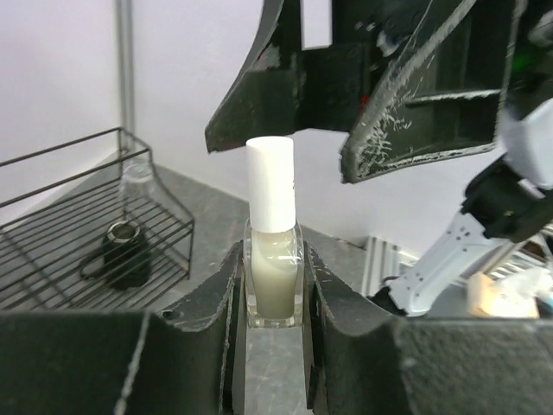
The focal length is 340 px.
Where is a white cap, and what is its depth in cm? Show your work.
Location: (270, 153)
Edge pixels: (249, 185), (294, 184)
Size in the image = sqrt((294 - 249)**2 + (185 - 184)**2) = 45 px
True size ~ 1.5 cm
Distance from the camera = focal length * true size / size in the image = 340 * 1.5 / 45 = 11.3 cm
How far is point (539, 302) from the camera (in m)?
0.849
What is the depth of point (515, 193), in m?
0.430
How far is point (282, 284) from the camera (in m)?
0.114
